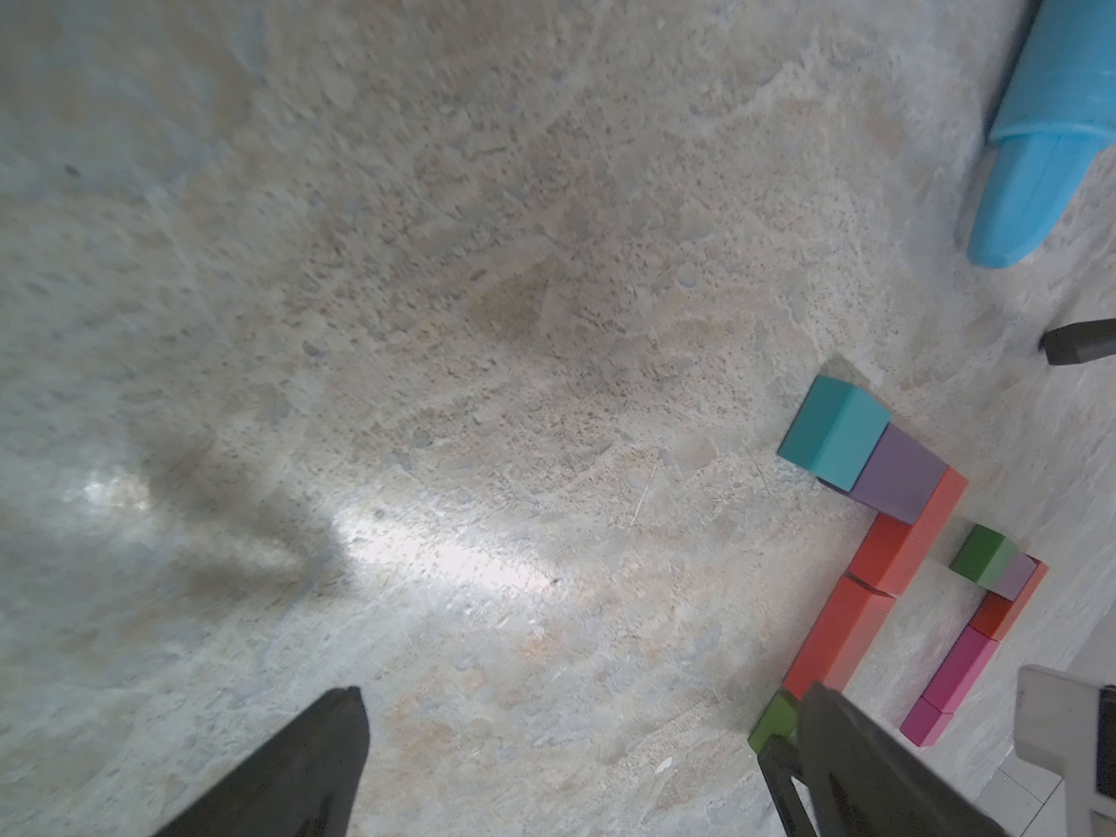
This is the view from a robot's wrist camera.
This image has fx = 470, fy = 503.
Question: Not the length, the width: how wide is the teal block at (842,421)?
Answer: 3.0 cm.

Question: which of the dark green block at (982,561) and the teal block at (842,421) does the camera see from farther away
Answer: The dark green block.

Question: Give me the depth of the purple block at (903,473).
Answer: 18.3 cm.

